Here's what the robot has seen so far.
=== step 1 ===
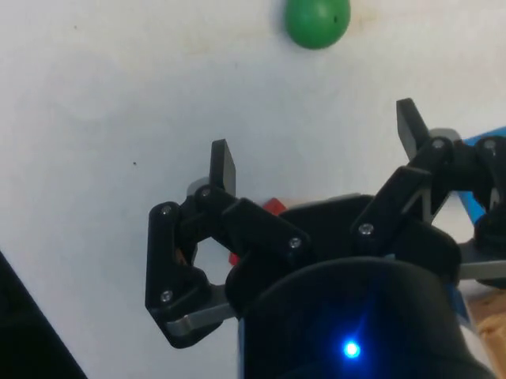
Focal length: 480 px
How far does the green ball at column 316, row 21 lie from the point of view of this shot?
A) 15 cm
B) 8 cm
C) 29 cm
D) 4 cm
C) 29 cm
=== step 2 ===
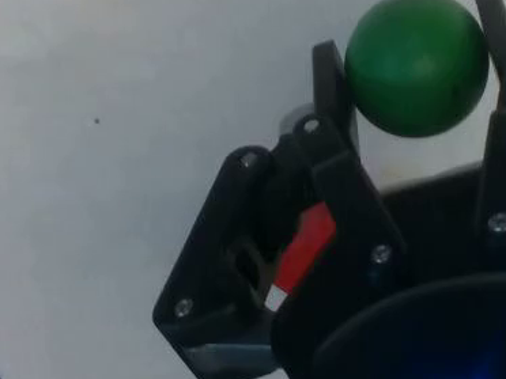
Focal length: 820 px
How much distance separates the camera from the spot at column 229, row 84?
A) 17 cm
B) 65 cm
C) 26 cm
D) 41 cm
D) 41 cm
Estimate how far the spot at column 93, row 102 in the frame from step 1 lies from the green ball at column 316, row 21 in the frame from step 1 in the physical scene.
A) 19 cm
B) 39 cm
A) 19 cm
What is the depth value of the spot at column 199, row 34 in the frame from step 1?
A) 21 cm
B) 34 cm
B) 34 cm
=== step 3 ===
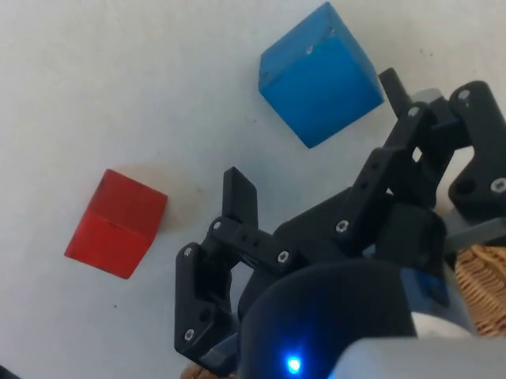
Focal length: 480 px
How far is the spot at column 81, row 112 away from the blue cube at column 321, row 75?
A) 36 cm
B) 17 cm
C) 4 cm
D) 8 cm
B) 17 cm
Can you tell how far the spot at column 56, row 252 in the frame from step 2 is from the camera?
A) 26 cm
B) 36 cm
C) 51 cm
C) 51 cm
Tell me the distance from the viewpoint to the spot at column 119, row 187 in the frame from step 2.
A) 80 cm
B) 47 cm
B) 47 cm
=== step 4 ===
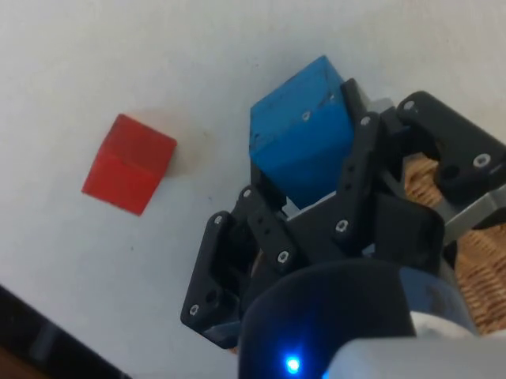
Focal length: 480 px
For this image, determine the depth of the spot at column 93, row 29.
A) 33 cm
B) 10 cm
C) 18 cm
A) 33 cm
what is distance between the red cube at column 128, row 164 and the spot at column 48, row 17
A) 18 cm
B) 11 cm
B) 11 cm
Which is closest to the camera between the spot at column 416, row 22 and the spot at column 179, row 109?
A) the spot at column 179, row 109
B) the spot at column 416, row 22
B) the spot at column 416, row 22
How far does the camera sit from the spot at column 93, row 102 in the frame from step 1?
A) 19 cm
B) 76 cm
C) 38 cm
C) 38 cm
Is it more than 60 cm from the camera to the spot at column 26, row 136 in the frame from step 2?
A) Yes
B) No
B) No
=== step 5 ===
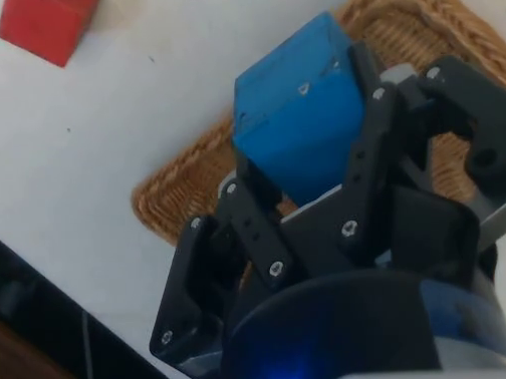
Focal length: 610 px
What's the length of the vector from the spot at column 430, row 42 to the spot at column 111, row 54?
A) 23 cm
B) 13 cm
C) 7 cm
A) 23 cm
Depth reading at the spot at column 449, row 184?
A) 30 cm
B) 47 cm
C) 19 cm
B) 47 cm
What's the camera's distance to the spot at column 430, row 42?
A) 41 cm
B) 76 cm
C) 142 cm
A) 41 cm
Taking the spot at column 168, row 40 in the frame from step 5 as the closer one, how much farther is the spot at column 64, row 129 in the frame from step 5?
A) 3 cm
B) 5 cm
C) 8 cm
C) 8 cm
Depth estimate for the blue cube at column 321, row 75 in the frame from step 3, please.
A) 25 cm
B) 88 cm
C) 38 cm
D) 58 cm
A) 25 cm
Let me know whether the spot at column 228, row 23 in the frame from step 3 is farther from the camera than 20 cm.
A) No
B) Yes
B) Yes
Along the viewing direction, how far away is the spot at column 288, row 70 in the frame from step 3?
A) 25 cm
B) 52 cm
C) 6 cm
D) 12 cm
A) 25 cm
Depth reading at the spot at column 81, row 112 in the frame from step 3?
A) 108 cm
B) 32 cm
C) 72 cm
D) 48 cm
B) 32 cm
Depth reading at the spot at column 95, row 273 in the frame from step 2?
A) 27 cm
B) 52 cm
B) 52 cm
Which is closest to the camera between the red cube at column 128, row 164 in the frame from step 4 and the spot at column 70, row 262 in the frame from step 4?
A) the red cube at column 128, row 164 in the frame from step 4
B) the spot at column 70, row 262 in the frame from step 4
A) the red cube at column 128, row 164 in the frame from step 4
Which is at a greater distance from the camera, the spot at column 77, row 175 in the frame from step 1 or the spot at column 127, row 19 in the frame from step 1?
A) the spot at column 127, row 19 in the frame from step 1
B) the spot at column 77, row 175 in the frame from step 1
B) the spot at column 77, row 175 in the frame from step 1
